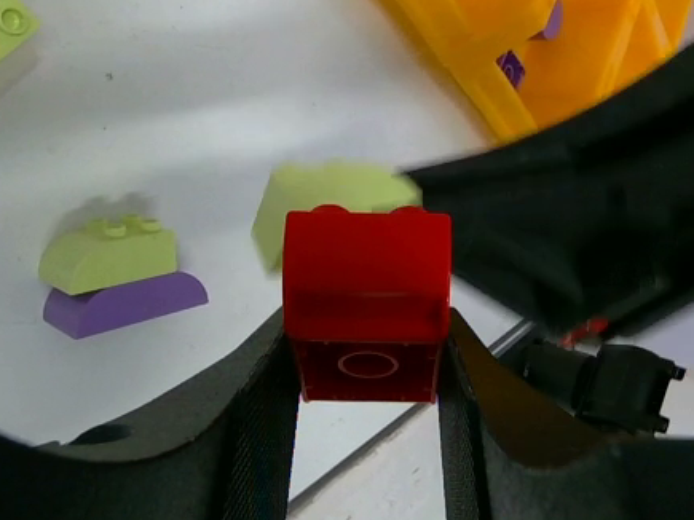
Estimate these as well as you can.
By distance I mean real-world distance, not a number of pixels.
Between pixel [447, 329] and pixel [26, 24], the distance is 0.18 meters.
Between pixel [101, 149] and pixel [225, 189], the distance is 0.07 meters.
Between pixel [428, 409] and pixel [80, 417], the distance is 0.29 meters.
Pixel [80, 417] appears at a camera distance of 0.30 meters.
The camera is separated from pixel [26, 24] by 0.22 meters.
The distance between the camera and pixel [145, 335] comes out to 0.32 meters.
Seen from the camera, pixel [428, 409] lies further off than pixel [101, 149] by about 0.23 meters.
